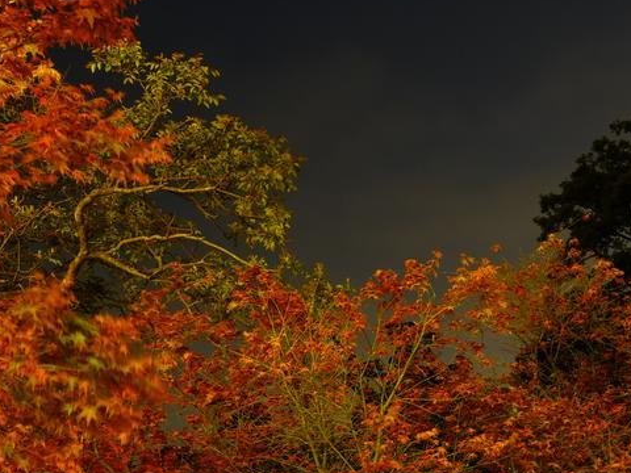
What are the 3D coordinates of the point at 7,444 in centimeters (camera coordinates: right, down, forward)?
(-180, 123, 547)

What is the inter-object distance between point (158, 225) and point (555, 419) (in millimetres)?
7525

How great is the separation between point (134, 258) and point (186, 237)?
26.6 ft

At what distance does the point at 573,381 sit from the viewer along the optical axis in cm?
1815

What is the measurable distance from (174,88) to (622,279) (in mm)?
16202

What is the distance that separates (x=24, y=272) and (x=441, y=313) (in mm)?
5638

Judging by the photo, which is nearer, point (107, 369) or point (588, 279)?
point (107, 369)

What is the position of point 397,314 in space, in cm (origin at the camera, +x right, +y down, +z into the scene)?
(116, 109, 1264)

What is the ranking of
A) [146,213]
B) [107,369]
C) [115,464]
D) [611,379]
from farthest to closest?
[611,379] > [146,213] > [115,464] > [107,369]

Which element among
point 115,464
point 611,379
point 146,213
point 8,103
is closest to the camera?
point 8,103

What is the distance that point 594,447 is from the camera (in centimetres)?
1606

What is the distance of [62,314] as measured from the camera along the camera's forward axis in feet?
16.7

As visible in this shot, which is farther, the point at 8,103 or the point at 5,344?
the point at 8,103

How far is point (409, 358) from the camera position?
12.1m

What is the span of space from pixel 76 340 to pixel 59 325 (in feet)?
0.83

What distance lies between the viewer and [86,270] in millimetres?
15667

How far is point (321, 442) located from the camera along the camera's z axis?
12.1 meters

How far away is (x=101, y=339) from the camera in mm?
5050

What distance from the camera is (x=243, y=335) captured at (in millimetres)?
12720

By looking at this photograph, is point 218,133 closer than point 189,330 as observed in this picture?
No

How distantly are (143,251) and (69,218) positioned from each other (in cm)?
251

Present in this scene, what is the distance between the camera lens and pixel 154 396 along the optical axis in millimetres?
5028

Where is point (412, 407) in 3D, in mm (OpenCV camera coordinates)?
(1556, 2735, 14422)
